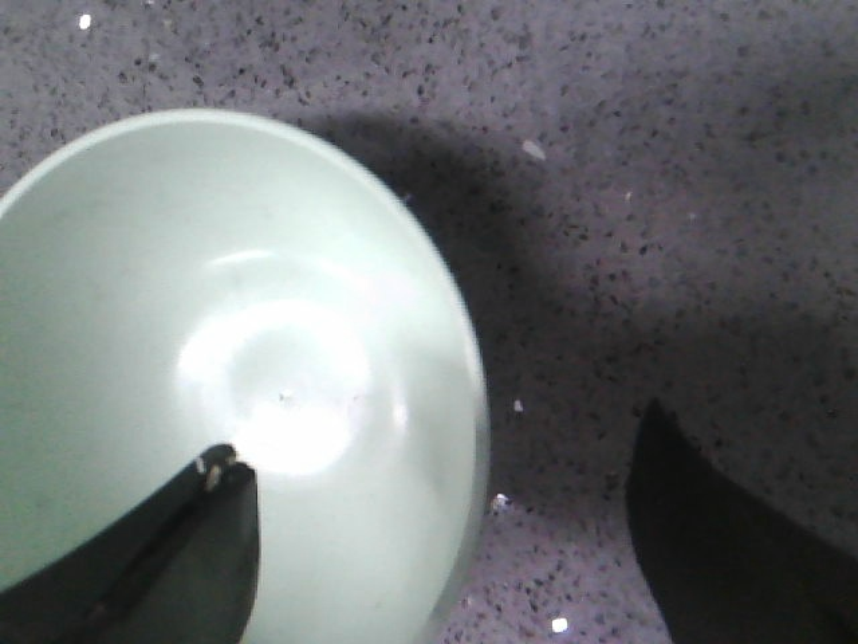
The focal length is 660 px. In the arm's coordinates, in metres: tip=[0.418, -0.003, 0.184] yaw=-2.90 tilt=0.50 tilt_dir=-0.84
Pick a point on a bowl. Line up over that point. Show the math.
Bowl: at (216, 282)
Where the gripper would land: (460, 472)
Offset right in the image ≈ -0.078 m
Offset up in the image ≈ 0.046 m
Image right, in the arm's axes = (cos(yaw), sin(yaw)) = (cos(-2.90), sin(-2.90)) = (-0.971, -0.239)
Image up, in the arm's axes = (-sin(yaw), cos(yaw)) = (0.239, -0.971)
Move = offset right × image right + offset up × image up = -0.078 × (-0.971, -0.239) + 0.046 × (0.239, -0.971) = (0.087, -0.026) m
Goal = tip + move = (0.418, -0.003) + (0.087, -0.026) = (0.505, -0.029) m
Length of the move = √(0.087² + (-0.026)²) = 0.091 m
Lined up to begin with (within 0.02 m)? 0.091 ≥ 0.02, so no
